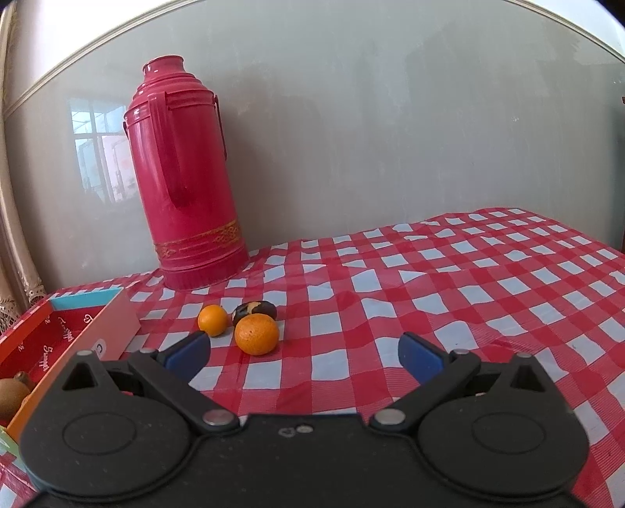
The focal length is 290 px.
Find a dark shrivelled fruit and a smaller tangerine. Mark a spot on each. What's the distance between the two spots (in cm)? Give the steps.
Dark shrivelled fruit: at (254, 308), depth ≈ 27.1 cm
Smaller tangerine: at (213, 320), depth ≈ 28.3 cm
Difference in the image plane ≈ 4.8 cm
Depth difference = 28.3 - 27.1 = 1.2 cm
Distance = √(difference in the image plane² + depth difference²) = √(4.8² + 1.2²) = 4.9 cm
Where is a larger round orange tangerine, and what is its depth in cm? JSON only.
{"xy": [256, 333], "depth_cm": 24.0}
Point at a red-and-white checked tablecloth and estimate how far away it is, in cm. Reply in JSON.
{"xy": [449, 282], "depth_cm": 30.3}
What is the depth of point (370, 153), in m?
0.50
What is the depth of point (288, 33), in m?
0.41
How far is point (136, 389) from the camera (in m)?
0.07
